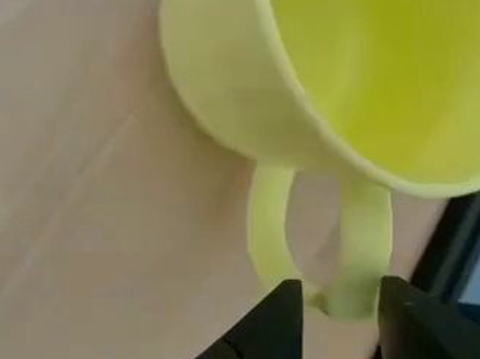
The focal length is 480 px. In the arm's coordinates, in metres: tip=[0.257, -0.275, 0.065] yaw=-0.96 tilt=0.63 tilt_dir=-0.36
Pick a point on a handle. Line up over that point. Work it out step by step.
Handle: at (345, 299)
Where the gripper would land: (329, 298)
Gap right in the image ≈ 0.001 m
Gap up in the image ≈ 0.000 m
Image right, in the arm's axes = (cos(yaw), sin(yaw)) = (cos(-0.96), sin(-0.96)) = (0.574, -0.819)
Image up, in the arm's axes = (-sin(yaw), cos(yaw)) = (0.819, 0.574)
Move = gap right × image right + gap up × image up = 0.001 × (0.574, -0.819) + 0.000 × (0.819, 0.574) = (0.001, -0.001) m
Goal = tip + move = (0.257, -0.275) + (0.001, -0.001) = (0.258, -0.276) m
Distance to move = √(0.001² + (-0.001)²) = 0.001 m
Lined up already (within 0.02 m)? 0.001 < 0.02, so yes
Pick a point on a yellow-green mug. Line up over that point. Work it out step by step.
Yellow-green mug: at (377, 65)
Where the gripper would land: (329, 298)
Gap right in the image ≈ 0.046 m
Gap up in the image ≈ 0.071 m
Image right, in the arm's axes = (cos(yaw), sin(yaw)) = (cos(-0.96), sin(-0.96)) = (0.574, -0.819)
Image up, in the arm's axes = (-sin(yaw), cos(yaw)) = (0.819, 0.574)
Move = gap right × image right + gap up × image up = 0.046 × (0.574, -0.819) + 0.071 × (0.819, 0.574) = (0.085, 0.003) m
Goal = tip + move = (0.257, -0.275) + (0.085, 0.003) = (0.342, -0.272) m
Distance to move = √(0.085² + 0.003²) = 0.085 m
Lined up already (within 0.02 m)? 0.085 ≥ 0.02, so no
